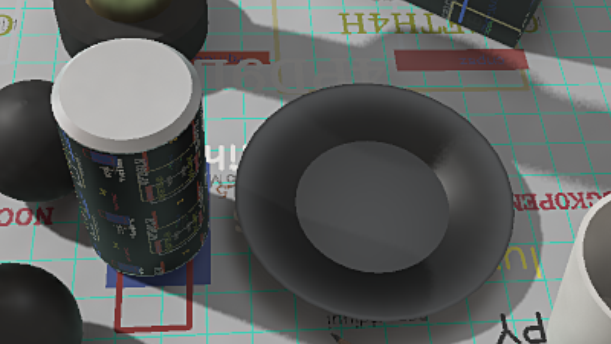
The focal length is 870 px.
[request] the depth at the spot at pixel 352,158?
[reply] The spot at pixel 352,158 is at a depth of 52 centimetres.
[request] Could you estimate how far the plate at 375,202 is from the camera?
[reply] Along the camera's viewing axis, the plate at 375,202 is 50 centimetres out.
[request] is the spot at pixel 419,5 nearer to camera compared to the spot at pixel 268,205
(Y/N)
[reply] N
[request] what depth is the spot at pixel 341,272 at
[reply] The camera sees the spot at pixel 341,272 at a depth of 47 centimetres.
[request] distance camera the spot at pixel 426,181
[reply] The estimated depth of the spot at pixel 426,181 from the camera is 51 centimetres.
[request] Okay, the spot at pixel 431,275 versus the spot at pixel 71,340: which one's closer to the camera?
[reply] Between the spot at pixel 431,275 and the spot at pixel 71,340, the one more in the foreground is the spot at pixel 71,340.
